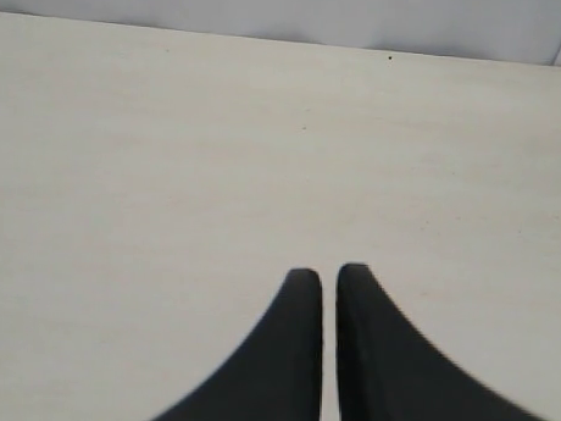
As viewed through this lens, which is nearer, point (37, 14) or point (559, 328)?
point (559, 328)

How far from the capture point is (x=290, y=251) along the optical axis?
0.409 metres

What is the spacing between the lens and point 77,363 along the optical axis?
1.081ft

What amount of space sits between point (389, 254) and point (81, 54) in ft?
1.238

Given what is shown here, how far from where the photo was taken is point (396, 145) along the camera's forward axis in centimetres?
52.0

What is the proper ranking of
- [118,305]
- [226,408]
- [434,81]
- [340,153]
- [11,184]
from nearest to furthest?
[226,408], [118,305], [11,184], [340,153], [434,81]

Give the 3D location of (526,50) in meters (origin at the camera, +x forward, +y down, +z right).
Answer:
(0.666, -0.181, 0.279)

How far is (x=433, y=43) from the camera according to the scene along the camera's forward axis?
66.3 cm

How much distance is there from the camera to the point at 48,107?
1.699 ft

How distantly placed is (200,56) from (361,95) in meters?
0.174

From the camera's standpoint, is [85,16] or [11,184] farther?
[85,16]

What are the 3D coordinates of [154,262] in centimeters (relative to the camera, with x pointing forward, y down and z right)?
(39.0, 3.3, -8.0)

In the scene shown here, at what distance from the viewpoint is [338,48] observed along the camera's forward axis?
66.5cm

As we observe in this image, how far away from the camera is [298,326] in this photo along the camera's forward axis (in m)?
0.098

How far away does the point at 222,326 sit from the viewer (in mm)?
356

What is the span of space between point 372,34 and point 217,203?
325 millimetres

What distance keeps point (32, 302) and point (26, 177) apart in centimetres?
12.2

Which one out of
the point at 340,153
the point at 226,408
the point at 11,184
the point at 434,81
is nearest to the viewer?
the point at 226,408

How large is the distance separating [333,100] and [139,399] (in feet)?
1.140

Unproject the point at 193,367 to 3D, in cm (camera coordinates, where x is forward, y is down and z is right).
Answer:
(33.3, 8.4, -4.7)

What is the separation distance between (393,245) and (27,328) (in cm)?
23.5

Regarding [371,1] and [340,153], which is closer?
[340,153]

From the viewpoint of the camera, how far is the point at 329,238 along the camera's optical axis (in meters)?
0.423
